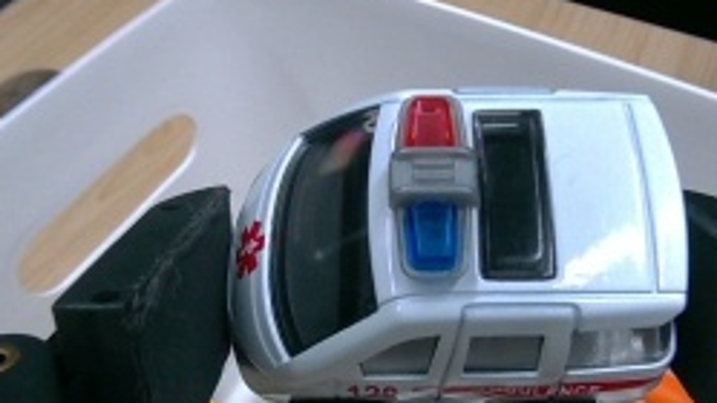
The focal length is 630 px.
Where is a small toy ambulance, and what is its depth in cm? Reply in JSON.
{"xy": [459, 260], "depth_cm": 8.2}
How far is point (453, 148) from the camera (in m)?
0.084
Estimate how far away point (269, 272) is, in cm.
9.3
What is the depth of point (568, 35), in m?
0.420
